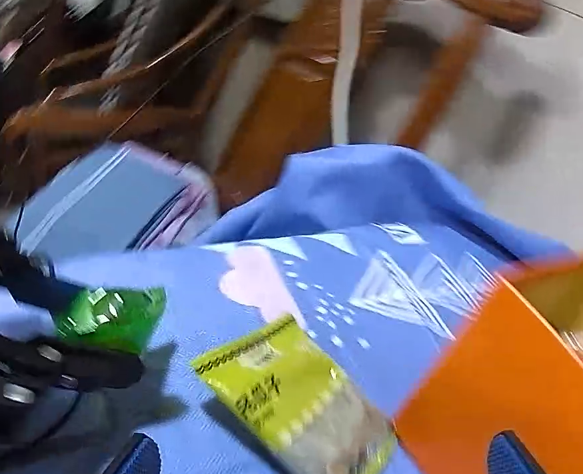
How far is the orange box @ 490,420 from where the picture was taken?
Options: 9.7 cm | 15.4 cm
15.4 cm

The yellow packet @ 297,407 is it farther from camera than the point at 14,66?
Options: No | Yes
No

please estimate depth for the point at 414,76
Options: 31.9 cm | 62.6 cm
62.6 cm

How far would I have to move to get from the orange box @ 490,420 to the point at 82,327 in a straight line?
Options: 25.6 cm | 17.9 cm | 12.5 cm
17.9 cm

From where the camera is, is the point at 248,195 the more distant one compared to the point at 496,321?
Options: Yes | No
Yes

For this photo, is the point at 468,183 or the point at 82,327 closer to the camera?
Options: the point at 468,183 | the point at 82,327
the point at 82,327

